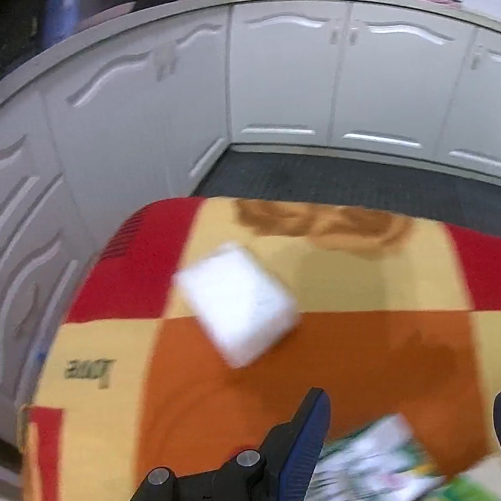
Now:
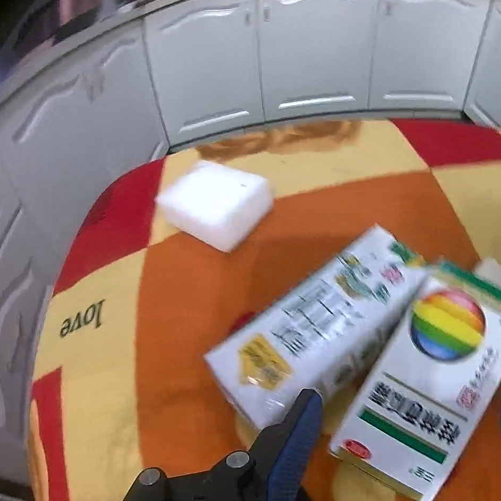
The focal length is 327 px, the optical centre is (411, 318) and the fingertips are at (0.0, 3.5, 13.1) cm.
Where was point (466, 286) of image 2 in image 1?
out of view
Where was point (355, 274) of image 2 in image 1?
[359, 472]
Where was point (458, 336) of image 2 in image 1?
out of view
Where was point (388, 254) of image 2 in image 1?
[397, 455]
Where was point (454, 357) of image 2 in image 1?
out of view
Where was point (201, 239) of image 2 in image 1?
[214, 341]
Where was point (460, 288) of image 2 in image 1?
out of view
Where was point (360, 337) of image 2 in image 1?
out of view
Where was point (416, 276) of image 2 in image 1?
[417, 486]
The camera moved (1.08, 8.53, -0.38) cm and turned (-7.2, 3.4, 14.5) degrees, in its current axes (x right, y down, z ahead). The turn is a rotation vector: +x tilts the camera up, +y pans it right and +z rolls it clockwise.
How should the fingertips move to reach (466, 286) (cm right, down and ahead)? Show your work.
Match in image 1: out of view, so can't triangulate
Depth by eye ≈ 15.1 cm
Right of the camera = (x − centre x) × depth / focal length = (466 − 411) × 15.1 / 327 = 2.5 cm
Down from the camera = (y − centre y) × depth / focal length = (286 − 318) × 15.1 / 327 = -1.5 cm
Offset = (right, down, depth) − fingertips = (2.5, -1.5, 15.1) − (0.0, 3.5, 13.1) = (2.5, -5.0, 2.0) cm
Would closing now pinch that exact spot? no
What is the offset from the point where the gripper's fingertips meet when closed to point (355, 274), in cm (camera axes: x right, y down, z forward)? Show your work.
Match in image 1: (359, 472)
Lens distortion: too large to triangulate
Depth by eye ≈ 16.1 cm
Right of the camera = (x − centre x) × depth / focal length = (355 − 411) × 16.1 / 327 = -2.8 cm
Down from the camera = (y − centre y) × depth / focal length = (274 − 318) × 16.1 / 327 = -2.2 cm
Offset = (right, down, depth) − fingertips = (-2.8, -2.2, 16.1) − (0.0, 3.5, 13.1) = (-2.8, -5.7, 3.0) cm
Would closing now pinch that exact spot? no
